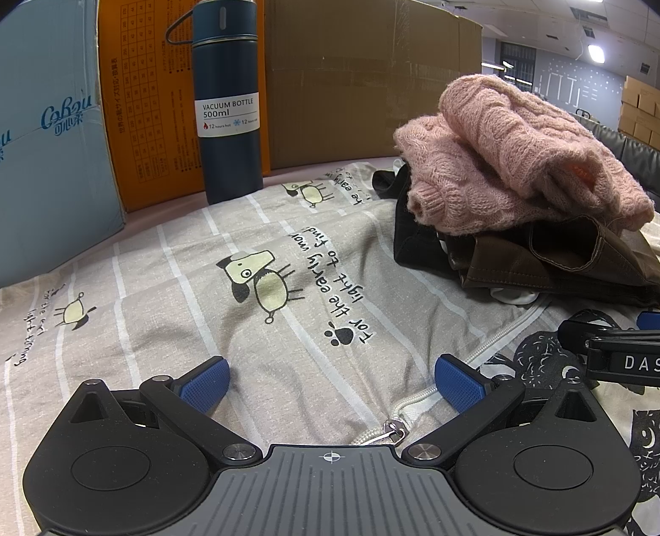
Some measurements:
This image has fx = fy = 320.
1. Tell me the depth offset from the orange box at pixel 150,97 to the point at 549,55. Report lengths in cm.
Roughly 354.5 cm.
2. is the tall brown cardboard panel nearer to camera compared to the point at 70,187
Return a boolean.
False
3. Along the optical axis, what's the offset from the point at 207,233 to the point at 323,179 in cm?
Roughly 9.1 cm.
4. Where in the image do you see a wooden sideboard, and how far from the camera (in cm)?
No wooden sideboard in view, so I can't say.
